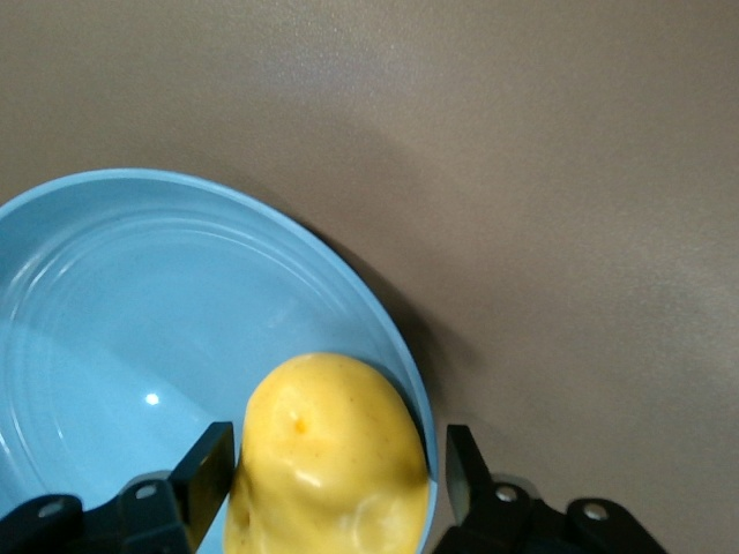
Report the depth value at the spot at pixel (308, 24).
I'd estimate 0.149 meters.
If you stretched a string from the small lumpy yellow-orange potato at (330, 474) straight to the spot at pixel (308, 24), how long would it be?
Just about 0.144 meters.
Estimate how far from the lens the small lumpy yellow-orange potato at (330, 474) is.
I'd estimate 0.129 meters.
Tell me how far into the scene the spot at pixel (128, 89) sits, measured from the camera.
The depth is 0.163 meters.
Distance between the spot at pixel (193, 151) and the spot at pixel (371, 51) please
I'd say 0.073 meters.
